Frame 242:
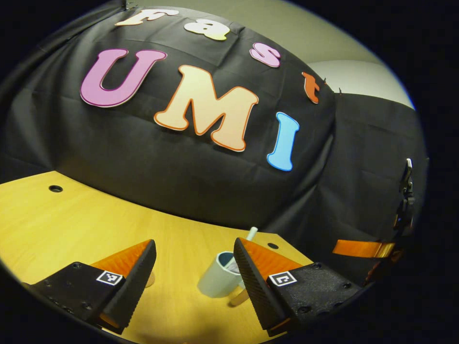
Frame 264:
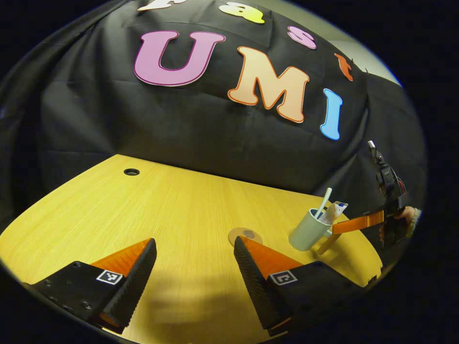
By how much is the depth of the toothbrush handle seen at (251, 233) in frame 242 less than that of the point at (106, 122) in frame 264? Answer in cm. 14.5 centimetres
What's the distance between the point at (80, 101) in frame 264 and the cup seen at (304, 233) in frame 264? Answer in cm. 84.9 centimetres
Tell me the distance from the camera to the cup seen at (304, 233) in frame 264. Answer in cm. 31.0 centimetres
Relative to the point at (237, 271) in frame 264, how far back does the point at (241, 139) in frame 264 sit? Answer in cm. 35.7 centimetres
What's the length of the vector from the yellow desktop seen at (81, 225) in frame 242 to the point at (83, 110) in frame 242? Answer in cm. 44.3 centimetres
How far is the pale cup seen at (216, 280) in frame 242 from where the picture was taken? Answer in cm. 20.1 centimetres
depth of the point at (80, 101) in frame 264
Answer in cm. 30.2 centimetres
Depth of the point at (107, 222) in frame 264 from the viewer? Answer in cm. 20.3 centimetres
